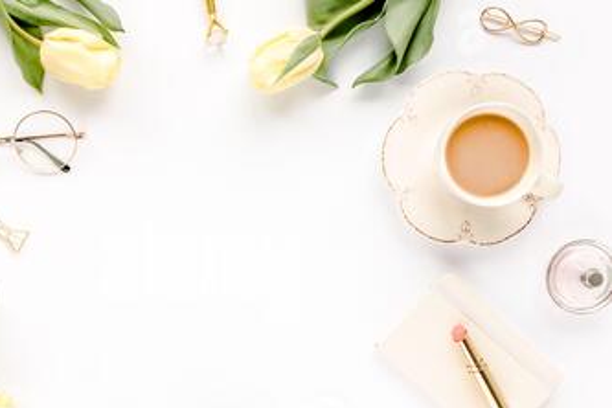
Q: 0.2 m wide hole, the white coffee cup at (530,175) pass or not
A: yes
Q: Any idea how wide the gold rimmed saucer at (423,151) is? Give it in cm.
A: 14.8 cm
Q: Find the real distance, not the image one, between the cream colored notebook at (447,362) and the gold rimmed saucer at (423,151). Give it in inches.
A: 7.1 in
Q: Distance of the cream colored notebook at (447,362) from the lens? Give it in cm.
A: 121.8 cm
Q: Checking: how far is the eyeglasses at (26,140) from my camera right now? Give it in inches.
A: 47.8 in
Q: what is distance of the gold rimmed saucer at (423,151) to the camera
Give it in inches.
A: 46.9 in
